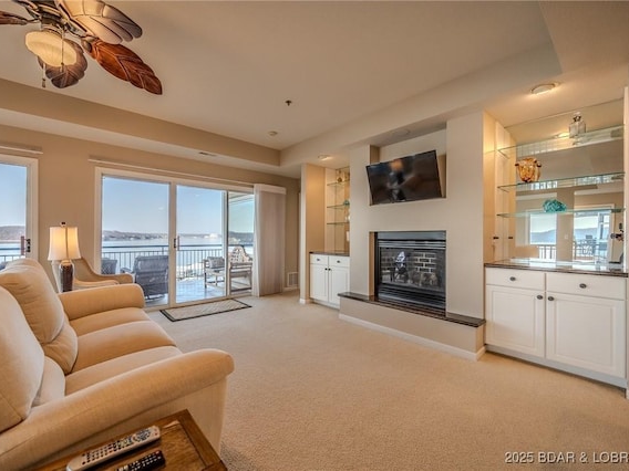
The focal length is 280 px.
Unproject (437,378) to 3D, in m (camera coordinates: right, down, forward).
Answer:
(0.99, 1.15, 2.30)

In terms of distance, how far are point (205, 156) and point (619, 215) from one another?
484 cm

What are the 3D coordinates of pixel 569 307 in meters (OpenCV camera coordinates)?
(2.06, 0.59, 2.34)

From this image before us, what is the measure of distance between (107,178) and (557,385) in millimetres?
5308

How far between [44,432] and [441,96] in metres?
3.49

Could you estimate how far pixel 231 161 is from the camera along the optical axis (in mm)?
4656

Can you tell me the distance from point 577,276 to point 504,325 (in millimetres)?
715

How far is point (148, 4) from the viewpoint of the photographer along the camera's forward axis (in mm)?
1830

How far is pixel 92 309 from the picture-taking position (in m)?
2.19

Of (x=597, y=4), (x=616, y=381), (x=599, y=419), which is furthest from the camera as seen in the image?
(x=616, y=381)

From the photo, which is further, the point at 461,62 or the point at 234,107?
the point at 234,107

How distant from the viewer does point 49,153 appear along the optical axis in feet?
10.8

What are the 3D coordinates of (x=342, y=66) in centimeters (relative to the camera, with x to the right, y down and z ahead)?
(25, -150, 252)

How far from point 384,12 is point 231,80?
152 cm

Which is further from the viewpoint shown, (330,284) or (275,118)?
(330,284)

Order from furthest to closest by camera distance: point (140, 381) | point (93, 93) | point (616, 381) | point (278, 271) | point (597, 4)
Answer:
1. point (278, 271)
2. point (93, 93)
3. point (616, 381)
4. point (597, 4)
5. point (140, 381)

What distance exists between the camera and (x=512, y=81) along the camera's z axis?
240 centimetres

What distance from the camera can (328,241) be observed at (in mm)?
5182

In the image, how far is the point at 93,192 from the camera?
141 inches

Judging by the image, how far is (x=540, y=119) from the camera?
118 inches

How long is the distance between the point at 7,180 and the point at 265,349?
11.3 feet

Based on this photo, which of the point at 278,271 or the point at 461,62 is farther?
the point at 278,271

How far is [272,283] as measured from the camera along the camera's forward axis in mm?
5422
